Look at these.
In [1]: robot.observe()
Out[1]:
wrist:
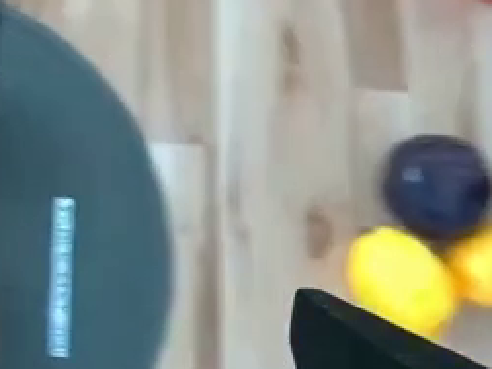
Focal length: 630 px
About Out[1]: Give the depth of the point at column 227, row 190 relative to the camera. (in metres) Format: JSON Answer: {"estimate_m": 0.42}
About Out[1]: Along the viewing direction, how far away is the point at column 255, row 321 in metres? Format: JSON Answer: {"estimate_m": 0.40}
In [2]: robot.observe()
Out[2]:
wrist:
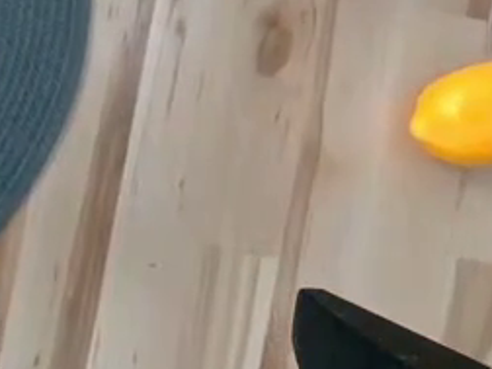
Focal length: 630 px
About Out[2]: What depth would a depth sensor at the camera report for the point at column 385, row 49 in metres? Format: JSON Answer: {"estimate_m": 0.36}
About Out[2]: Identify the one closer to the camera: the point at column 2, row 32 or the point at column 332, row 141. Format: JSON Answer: {"estimate": "point at column 2, row 32"}
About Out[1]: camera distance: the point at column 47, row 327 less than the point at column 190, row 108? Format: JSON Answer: {"estimate": true}
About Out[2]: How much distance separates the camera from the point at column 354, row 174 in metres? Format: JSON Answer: {"estimate_m": 0.35}
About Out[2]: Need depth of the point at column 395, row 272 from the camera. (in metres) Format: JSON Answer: {"estimate_m": 0.35}
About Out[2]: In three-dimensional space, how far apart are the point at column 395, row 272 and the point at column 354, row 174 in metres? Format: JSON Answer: {"estimate_m": 0.06}
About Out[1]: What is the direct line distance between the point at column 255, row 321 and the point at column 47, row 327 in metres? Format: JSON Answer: {"estimate_m": 0.13}
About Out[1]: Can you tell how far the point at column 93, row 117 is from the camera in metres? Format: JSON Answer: {"estimate_m": 0.40}
